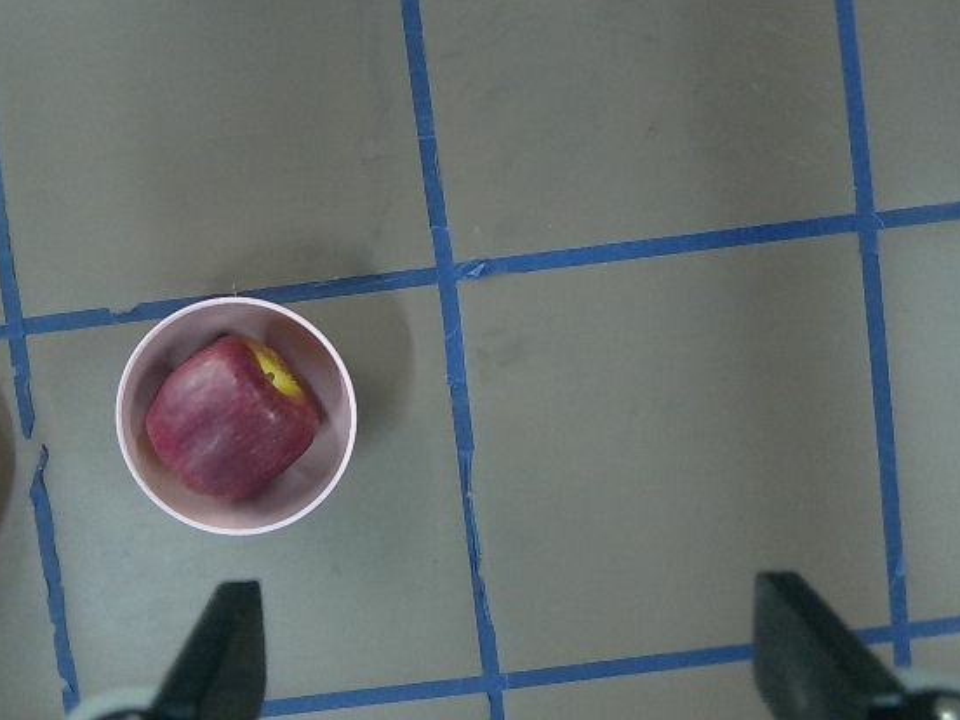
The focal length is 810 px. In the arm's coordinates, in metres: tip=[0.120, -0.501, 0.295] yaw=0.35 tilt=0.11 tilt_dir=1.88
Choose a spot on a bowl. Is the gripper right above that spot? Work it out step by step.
Bowl: pixel (340, 390)
Spot straight below the gripper: (468, 411)
Error right in the picture ≈ -0.070 m
Error up in the picture ≈ 0.015 m
Picture right, in the arm's axes = (cos(yaw), sin(yaw)) = (cos(0.35), sin(0.35)) = (0.939, 0.343)
Picture up, in the arm's axes = (-sin(yaw), cos(yaw)) = (-0.343, 0.939)
Move = error right × picture right + error up × picture up = -0.070 × (0.939, 0.343) + 0.015 × (-0.343, 0.939) = (-0.071, -0.010) m
Target = tip + move = (0.120, -0.501) + (-0.071, -0.010) = (0.049, -0.511) m
Length of the move = √((-0.071)² + (-0.010)²) = 0.072 m
Lined up (within 0.02 m)? 0.072 ≥ 0.02, so no
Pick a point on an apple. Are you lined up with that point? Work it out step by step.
Apple: pixel (233, 420)
Spot straight below the gripper: (468, 411)
Error right in the picture ≈ -0.115 m
Error up in the picture ≈ 0.006 m
Picture right, in the arm's axes = (cos(yaw), sin(yaw)) = (cos(0.35), sin(0.35)) = (0.939, 0.343)
Picture up, in the arm's axes = (-sin(yaw), cos(yaw)) = (-0.343, 0.939)
Move = error right × picture right + error up × picture up = -0.115 × (0.939, 0.343) + 0.006 × (-0.343, 0.939) = (-0.110, -0.034) m
Target = tip + move = (0.120, -0.501) + (-0.110, -0.034) = (0.010, -0.535) m
Length of the move = √((-0.110)² + (-0.034)²) = 0.115 m
Lined up (within 0.02 m)? 0.115 ≥ 0.02, so no
